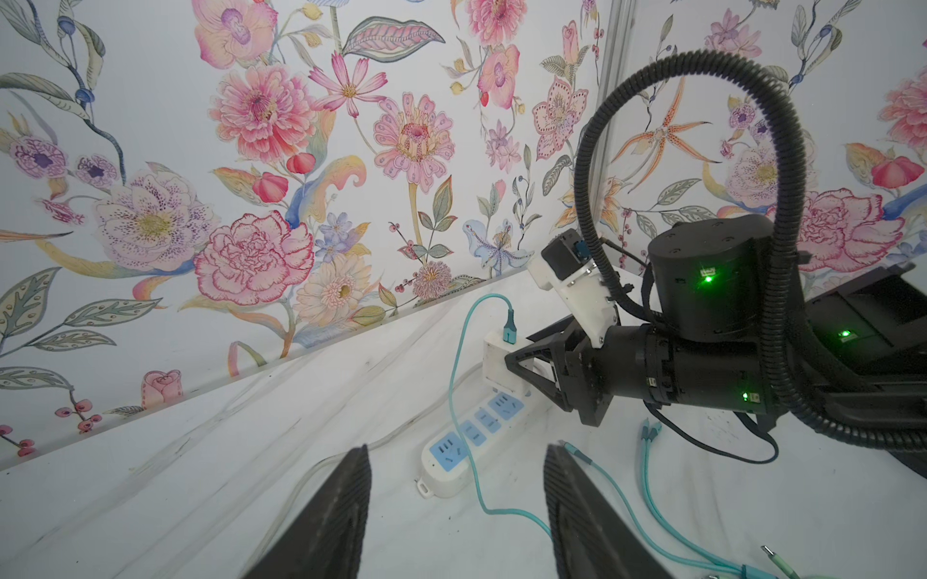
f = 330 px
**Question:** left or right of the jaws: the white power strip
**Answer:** Right

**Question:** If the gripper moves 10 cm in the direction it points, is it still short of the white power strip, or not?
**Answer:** Yes

